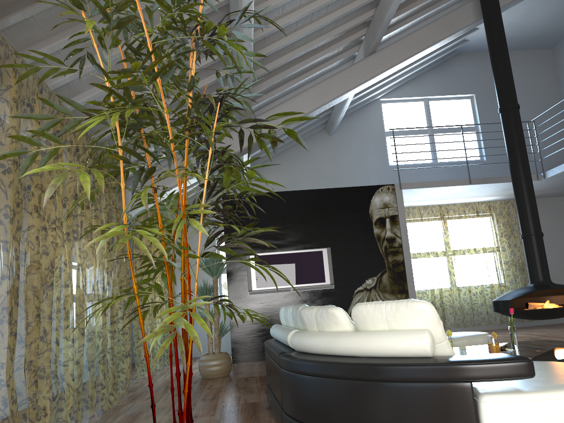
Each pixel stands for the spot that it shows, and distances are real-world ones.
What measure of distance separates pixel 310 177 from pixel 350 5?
4.46 meters

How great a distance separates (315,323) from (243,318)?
0.61m

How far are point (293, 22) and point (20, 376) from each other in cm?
509

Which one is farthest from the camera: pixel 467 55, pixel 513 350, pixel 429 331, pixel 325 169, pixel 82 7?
pixel 467 55

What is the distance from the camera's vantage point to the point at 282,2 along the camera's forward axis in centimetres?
463

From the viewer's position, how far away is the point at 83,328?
9489 millimetres

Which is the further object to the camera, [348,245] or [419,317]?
[348,245]

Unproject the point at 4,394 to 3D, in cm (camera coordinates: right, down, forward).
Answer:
(-326, 216, 575)

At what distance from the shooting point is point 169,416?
3.95m

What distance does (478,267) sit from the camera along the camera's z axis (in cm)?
1924

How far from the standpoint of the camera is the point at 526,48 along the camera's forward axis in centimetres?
1055

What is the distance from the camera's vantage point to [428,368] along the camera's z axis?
2.12 meters

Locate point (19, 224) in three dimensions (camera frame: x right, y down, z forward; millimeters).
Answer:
(-4588, 235, 8520)

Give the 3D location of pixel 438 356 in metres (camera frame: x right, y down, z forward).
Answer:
(0.71, 0.66, 2.23)

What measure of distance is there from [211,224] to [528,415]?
4.94 ft

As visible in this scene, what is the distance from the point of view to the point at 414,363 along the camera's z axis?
85.1 inches

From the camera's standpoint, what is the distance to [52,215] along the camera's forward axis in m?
10.6

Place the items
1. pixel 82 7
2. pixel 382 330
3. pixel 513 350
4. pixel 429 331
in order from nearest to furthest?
1. pixel 82 7
2. pixel 429 331
3. pixel 382 330
4. pixel 513 350

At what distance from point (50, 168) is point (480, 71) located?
10517 mm

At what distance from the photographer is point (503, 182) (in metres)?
8.19

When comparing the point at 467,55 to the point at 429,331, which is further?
the point at 467,55

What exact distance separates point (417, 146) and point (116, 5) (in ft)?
29.7

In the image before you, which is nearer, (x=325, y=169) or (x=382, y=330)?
(x=382, y=330)
